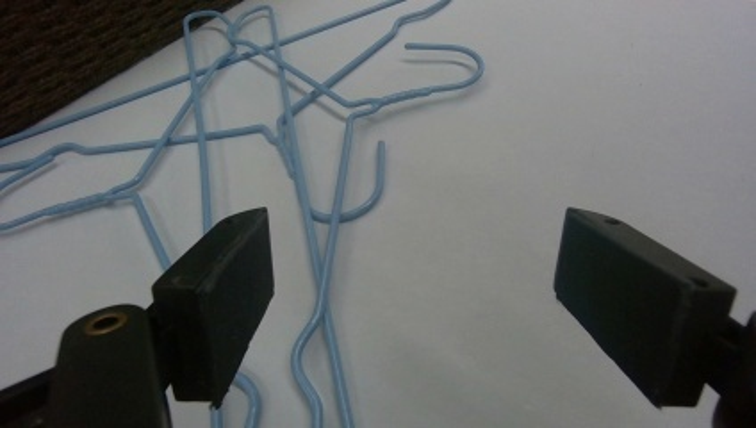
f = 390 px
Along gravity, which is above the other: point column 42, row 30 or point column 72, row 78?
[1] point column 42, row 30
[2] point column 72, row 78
1
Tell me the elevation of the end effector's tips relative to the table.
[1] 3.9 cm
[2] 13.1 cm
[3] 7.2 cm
3
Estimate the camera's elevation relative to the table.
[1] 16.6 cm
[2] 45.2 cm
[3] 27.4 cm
1
